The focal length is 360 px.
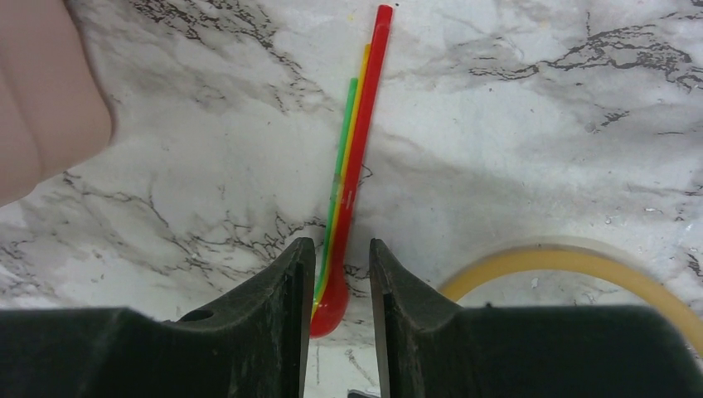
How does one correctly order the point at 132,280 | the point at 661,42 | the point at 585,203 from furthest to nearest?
the point at 132,280 > the point at 585,203 > the point at 661,42

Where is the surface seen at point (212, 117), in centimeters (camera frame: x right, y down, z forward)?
(-5.8, -3.5, 14.8)

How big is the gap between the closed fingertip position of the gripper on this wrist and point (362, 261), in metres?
0.02

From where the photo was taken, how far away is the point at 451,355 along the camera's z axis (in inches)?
1.36

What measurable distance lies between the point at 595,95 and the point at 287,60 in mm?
105

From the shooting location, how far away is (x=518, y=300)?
0.15 meters

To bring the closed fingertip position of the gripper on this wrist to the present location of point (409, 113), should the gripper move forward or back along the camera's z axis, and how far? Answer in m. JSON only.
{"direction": "back", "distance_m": 0.020}

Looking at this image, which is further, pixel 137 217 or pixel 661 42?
pixel 137 217

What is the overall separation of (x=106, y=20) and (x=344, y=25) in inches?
3.86

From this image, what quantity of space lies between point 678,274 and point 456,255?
0.259ft

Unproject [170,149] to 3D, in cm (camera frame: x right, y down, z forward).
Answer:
(-8.1, -2.3, 15.9)

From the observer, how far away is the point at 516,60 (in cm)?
11.5

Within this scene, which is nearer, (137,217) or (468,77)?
(468,77)

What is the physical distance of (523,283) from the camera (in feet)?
0.48

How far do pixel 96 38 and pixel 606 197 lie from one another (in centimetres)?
20.6

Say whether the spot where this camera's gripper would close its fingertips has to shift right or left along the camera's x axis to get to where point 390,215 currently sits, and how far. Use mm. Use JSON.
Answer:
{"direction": "right", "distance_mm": 20}

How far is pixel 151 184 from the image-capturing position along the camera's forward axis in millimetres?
169

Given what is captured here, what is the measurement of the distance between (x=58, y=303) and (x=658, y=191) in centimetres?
31.3

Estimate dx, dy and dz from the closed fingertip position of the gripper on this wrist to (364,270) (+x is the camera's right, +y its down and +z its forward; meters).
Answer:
(0.010, 0.012, 0.011)

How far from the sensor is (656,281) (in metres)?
0.13

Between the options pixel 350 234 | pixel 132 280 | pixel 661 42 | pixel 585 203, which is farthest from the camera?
pixel 132 280

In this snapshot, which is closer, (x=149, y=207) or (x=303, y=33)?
(x=303, y=33)

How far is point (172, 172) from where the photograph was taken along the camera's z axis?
6.43 inches

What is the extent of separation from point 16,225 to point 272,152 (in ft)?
0.56

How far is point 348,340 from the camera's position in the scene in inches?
7.05

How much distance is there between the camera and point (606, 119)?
116mm

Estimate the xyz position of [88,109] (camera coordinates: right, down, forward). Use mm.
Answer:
(-106, -37, 142)
